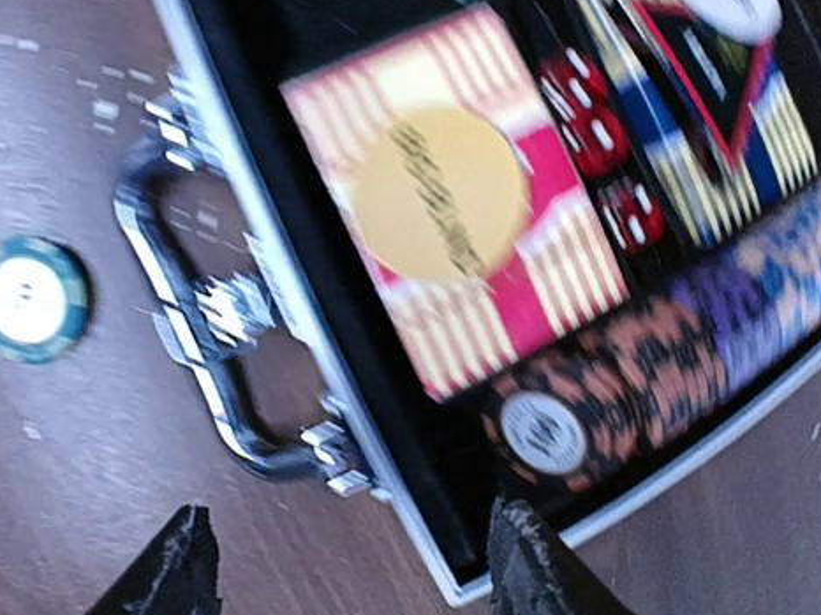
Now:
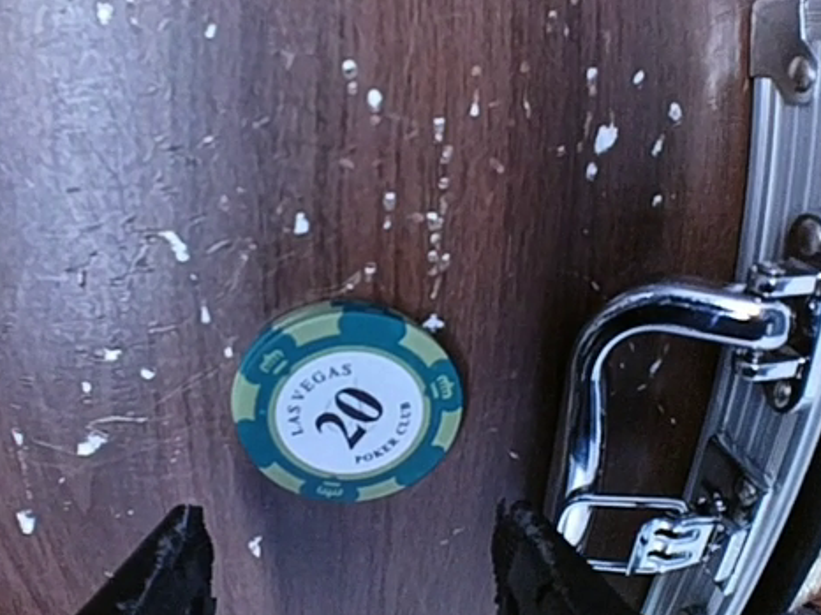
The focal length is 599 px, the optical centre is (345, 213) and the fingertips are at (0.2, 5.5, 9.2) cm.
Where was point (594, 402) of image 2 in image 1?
[153, 226]
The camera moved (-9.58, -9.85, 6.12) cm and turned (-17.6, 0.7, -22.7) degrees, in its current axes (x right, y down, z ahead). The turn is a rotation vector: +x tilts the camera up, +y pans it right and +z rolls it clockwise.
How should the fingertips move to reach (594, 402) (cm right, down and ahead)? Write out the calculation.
Match in image 1: (153, 226)
Lens distortion: too large to triangulate
Estimated depth ~ 9.8 cm
Right of the camera ~ 4.5 cm
Down from the camera ~ 3.4 cm
Offset = (right, down, depth) - fingertips = (4.5, 3.4, 9.8) - (0.2, 5.5, 9.2) = (4.3, -2.1, 0.6) cm
Between the fingers? maybe
